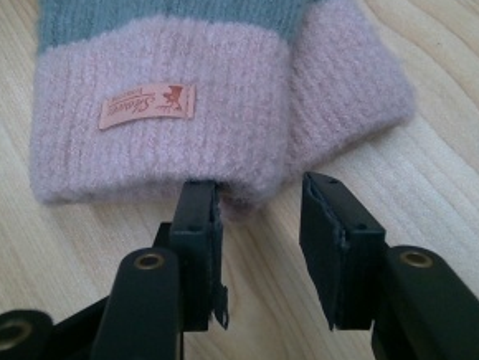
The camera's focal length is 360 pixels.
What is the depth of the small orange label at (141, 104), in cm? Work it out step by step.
Actual size ≈ 2.9 cm
Opposite edges: (102, 110), (194, 98)
Size in the image = √((194 - 102)² + (110 - 98)²) = 93 px
Distance from the camera = focal length × actual size / size in the image = 360 × 2.9 / 93 = 11.2 cm
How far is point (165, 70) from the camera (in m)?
0.108
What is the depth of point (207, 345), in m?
0.120
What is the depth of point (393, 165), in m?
0.130
